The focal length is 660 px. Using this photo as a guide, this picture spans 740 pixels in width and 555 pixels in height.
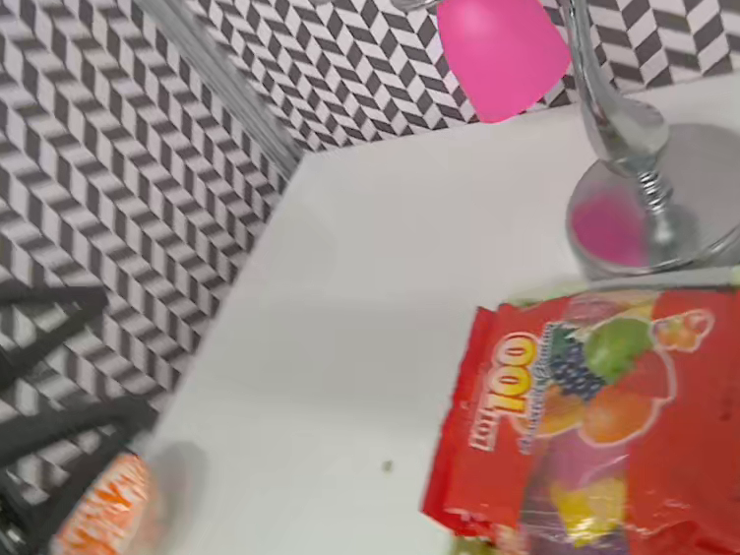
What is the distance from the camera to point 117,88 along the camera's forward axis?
0.767m

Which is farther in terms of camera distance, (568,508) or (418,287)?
(418,287)

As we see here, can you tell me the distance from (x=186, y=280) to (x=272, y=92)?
0.246 m

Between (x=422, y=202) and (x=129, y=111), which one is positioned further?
(x=129, y=111)

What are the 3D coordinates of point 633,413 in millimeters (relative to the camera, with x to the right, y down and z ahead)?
(121, 58, 318)

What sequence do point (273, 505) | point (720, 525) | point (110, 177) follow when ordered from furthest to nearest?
1. point (110, 177)
2. point (273, 505)
3. point (720, 525)

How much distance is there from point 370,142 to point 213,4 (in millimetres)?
232

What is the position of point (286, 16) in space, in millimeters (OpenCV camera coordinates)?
(-89, -264, 701)

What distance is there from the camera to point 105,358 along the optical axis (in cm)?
73.2

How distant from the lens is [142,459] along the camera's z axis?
0.657 meters

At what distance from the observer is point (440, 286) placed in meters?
0.593

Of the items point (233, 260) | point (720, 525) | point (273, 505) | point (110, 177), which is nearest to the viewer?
point (720, 525)

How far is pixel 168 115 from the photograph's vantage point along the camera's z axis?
2.712ft

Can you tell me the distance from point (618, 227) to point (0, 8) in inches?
24.83

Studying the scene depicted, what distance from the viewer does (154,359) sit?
2.564 ft

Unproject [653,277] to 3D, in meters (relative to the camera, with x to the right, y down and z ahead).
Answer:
(0.198, -0.001, 0.478)

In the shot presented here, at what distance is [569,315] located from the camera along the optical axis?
37.9 cm

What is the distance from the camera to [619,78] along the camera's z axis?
0.611 metres

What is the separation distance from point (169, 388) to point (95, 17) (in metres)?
0.416

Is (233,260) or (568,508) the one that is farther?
(233,260)

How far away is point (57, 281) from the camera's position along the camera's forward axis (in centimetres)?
69.8

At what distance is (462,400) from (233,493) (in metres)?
0.278

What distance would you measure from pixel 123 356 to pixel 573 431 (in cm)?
57.1
